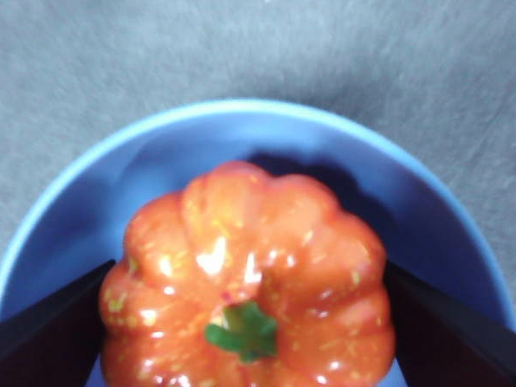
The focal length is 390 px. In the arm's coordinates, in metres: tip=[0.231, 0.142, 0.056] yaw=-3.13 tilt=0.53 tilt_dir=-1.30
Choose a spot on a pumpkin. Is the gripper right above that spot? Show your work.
Pumpkin: at (247, 274)
Going straight down, the gripper lands at: (248, 271)
Offset right in the picture ~ 0.004 m
Offset up in the picture ~ 0.003 m
Picture right, in the arm's axes = (cos(yaw), sin(yaw)) = (cos(-3.13), sin(-3.13)) = (-1.000, -0.012)
Picture up, in the arm's axes = (-sin(yaw), cos(yaw)) = (0.012, -1.000)
Move = offset right * picture right + offset up * picture up = 0.004 * (-1.000, -0.012) + 0.003 * (0.012, -1.000) = (-0.004, -0.003) m
New position = tip + move = (0.231, 0.142) + (-0.004, -0.003) = (0.227, 0.139) m
Distance to move = sqrt((-0.004)**2 + (-0.003)**2) = 0.005 m
Lined up (within 0.02 m)? 0.005 < 0.02, so yes
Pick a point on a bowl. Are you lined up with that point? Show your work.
Bowl: at (66, 223)
Going straight down, the gripper lands at: (248, 271)
Offset right in the picture ~ -0.051 m
Offset up in the picture ~ 0.015 m
Picture right, in the arm's axes = (cos(yaw), sin(yaw)) = (cos(-3.13), sin(-3.13)) = (-1.000, -0.012)
Picture up, in the arm's axes = (-sin(yaw), cos(yaw)) = (0.012, -1.000)
Move = offset right * picture right + offset up * picture up = -0.051 * (-1.000, -0.012) + 0.015 * (0.012, -1.000) = (0.051, -0.014) m
New position = tip + move = (0.231, 0.142) + (0.051, -0.014) = (0.282, 0.128) m
Distance to move = sqrt(0.051**2 + (-0.014)**2) = 0.053 m
Lined up (within 0.02 m)? 0.053 >= 0.02, so no
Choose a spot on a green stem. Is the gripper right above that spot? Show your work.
Green stem: at (243, 330)
Going straight down, the gripper lands at: (248, 271)
Offset right in the picture ~ 0.004 m
Offset up in the picture ~ -0.009 m
Picture right, in the arm's axes = (cos(yaw), sin(yaw)) = (cos(-3.13), sin(-3.13)) = (-1.000, -0.012)
Picture up, in the arm's axes = (-sin(yaw), cos(yaw)) = (0.012, -1.000)
Move = offset right * picture right + offset up * picture up = 0.004 * (-1.000, -0.012) + (-0.009) * (0.012, -1.000) = (-0.004, 0.009) m
New position = tip + move = (0.231, 0.142) + (-0.004, 0.009) = (0.227, 0.151) m
Distance to move = sqrt((-0.004)**2 + 0.009**2) = 0.010 m
Lined up (within 0.02 m)? 0.010 < 0.02, so yes
